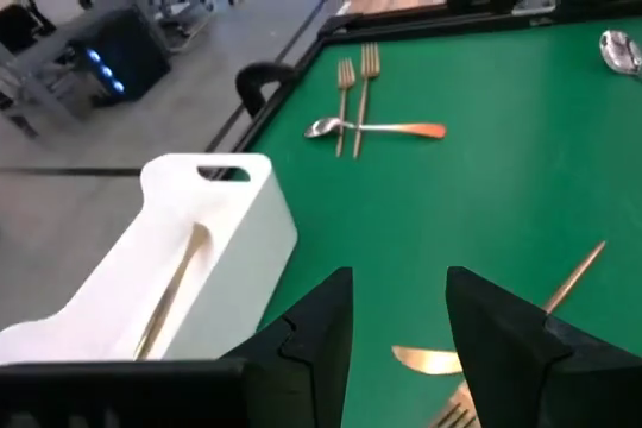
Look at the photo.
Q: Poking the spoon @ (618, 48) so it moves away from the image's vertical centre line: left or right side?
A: left
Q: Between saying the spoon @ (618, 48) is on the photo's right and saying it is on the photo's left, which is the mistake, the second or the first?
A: the second
